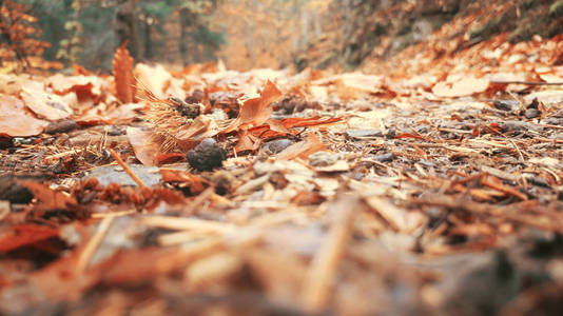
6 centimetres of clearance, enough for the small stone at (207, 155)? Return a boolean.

True

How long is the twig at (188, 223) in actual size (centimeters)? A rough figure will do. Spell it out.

Four centimetres

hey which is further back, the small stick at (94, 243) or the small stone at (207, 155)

The small stone

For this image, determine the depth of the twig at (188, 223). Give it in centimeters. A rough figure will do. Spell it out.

Fourteen centimetres

